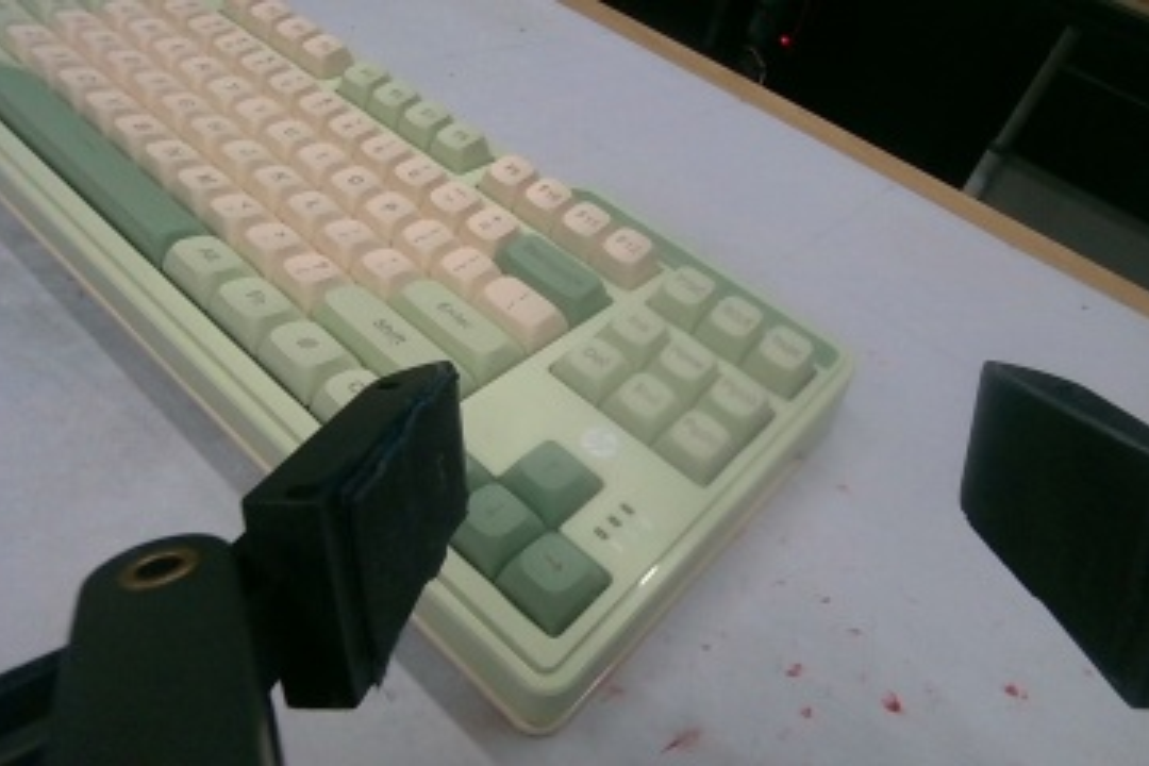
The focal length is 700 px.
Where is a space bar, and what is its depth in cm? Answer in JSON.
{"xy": [126, 199], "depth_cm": 20.7}
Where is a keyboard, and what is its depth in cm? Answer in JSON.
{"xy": [320, 244], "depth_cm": 21.5}
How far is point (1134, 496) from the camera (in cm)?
7.2
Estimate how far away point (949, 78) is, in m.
1.593
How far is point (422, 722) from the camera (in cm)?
15.1
